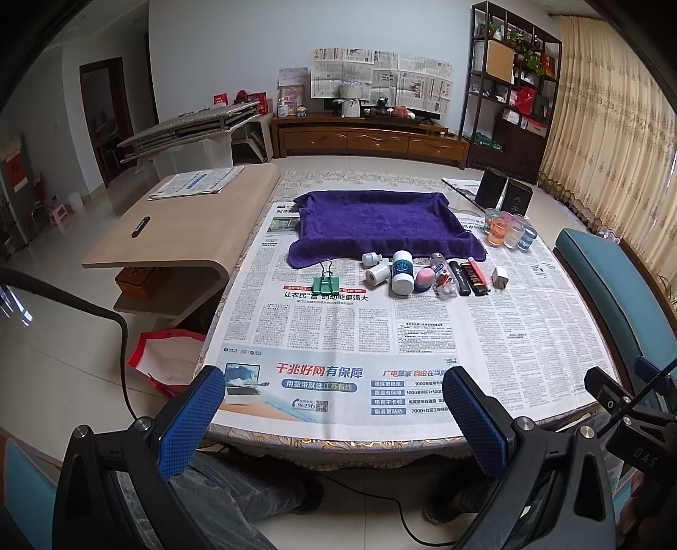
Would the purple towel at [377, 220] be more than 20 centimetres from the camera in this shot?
Yes.
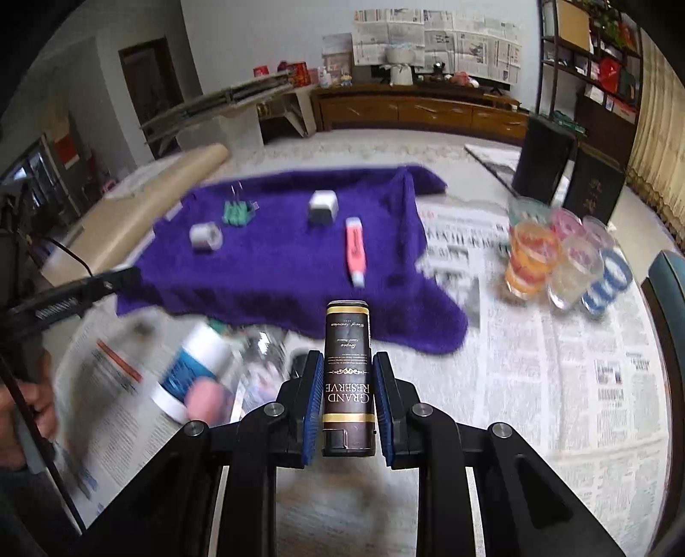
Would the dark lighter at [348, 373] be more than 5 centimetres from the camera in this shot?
Yes.
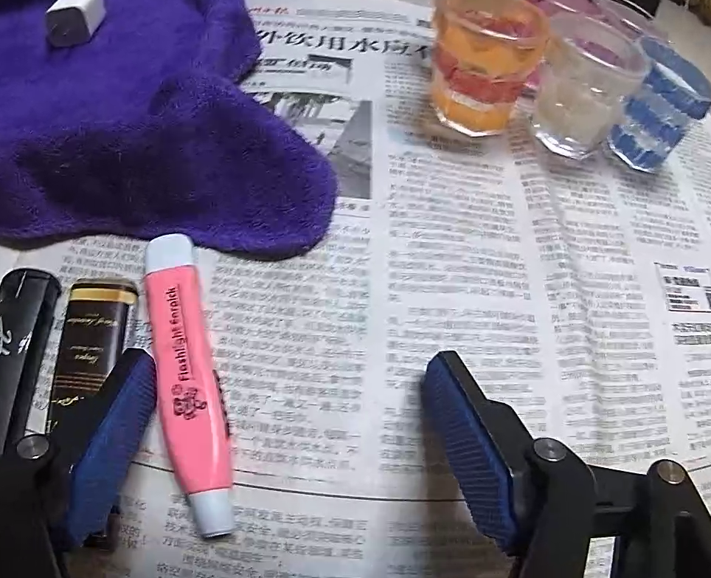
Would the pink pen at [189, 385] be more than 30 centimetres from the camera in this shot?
No.
